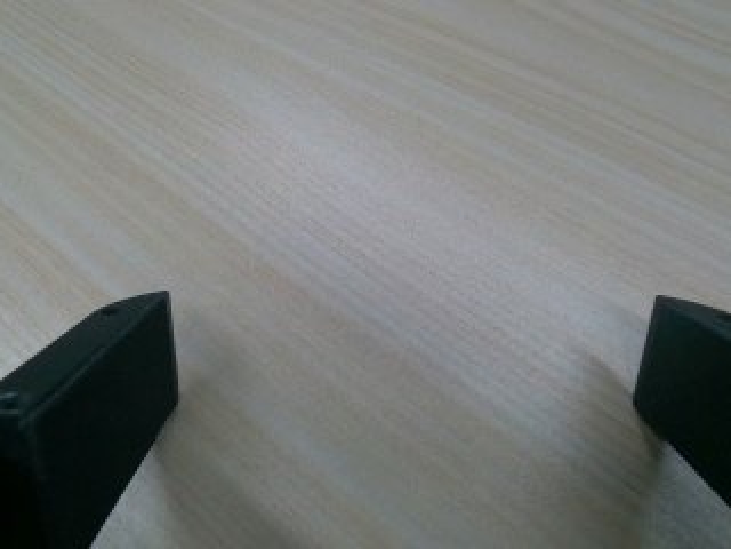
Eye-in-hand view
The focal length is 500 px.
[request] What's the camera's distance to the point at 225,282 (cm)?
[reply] 11.1
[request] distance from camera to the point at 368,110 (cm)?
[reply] 13.4
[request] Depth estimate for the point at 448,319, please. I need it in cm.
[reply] 10.7
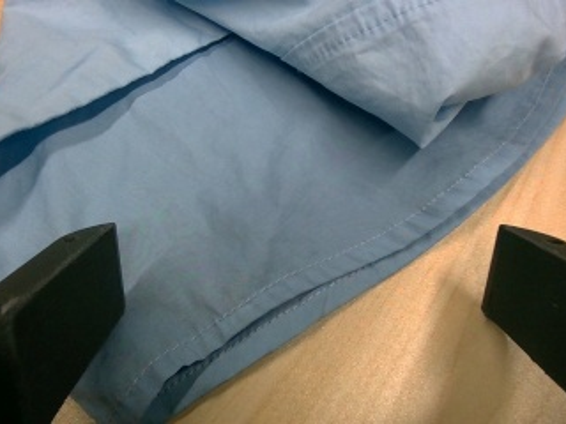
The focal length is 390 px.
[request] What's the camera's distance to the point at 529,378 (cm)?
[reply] 9.1
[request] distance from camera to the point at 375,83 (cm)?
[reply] 10.2
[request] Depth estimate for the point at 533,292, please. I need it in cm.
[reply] 7.5
